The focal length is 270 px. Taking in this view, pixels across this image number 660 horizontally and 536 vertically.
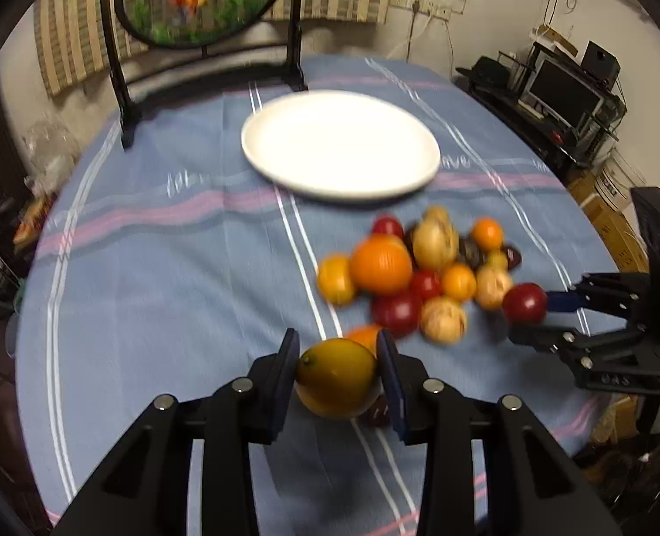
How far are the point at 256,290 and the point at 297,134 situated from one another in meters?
0.238

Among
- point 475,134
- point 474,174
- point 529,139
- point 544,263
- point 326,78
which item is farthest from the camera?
point 529,139

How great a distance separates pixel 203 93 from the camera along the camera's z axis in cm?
39.1

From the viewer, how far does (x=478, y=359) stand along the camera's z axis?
0.200 meters

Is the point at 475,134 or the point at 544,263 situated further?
the point at 475,134

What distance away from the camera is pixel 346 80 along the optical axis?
46.4 centimetres

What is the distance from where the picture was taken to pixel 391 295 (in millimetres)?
187

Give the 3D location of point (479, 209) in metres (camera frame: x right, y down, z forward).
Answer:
(0.192, -0.076, 0.300)

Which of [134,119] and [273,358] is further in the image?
[134,119]

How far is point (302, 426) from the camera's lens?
6.57 inches

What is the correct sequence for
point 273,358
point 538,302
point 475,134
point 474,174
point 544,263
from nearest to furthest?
point 273,358, point 538,302, point 544,263, point 474,174, point 475,134

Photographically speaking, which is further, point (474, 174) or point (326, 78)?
point (326, 78)

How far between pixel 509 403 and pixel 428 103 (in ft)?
1.795

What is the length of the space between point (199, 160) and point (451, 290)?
0.335m

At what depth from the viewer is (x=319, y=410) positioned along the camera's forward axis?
0.333 feet

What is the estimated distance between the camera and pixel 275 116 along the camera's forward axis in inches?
13.38

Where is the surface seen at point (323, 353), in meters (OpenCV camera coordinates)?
(-0.003, 0.034, 0.104)

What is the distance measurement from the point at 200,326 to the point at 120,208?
8.07 inches

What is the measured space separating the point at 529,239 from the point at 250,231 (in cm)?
34.8

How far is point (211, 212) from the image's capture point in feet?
0.855

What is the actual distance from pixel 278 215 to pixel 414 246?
5.50 inches

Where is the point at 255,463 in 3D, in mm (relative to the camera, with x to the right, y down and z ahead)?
(-54, 139, 148)

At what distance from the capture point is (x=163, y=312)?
0.661 feet
